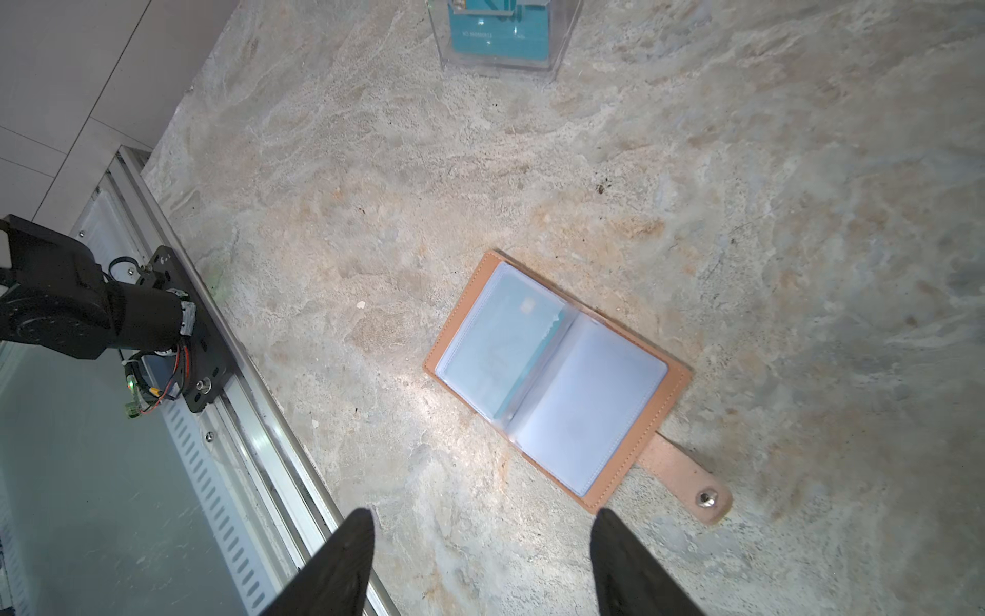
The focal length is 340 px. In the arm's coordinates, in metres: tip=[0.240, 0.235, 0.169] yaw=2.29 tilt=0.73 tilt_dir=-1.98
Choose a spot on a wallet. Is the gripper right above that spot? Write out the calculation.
Wallet: at (576, 390)
Spot straight below the gripper: (551, 451)
Offset right in the image ≈ 0.018 m
Offset up in the image ≈ 0.037 m
Image right, in the arm's axes = (cos(yaw), sin(yaw)) = (cos(2.29), sin(2.29)) = (-0.659, 0.752)
Image up, in the arm's axes = (-sin(yaw), cos(yaw)) = (-0.752, -0.659)
Move = offset right × image right + offset up × image up = 0.018 × (-0.659, 0.752) + 0.037 × (-0.752, -0.659) = (-0.040, -0.011) m
New position = tip + move = (0.240, 0.235) + (-0.040, -0.011) = (0.200, 0.224) m
Length of the move = √((-0.040)² + (-0.011)²) = 0.041 m
Lined up (within 0.02 m)? 0.041 ≥ 0.02, so no
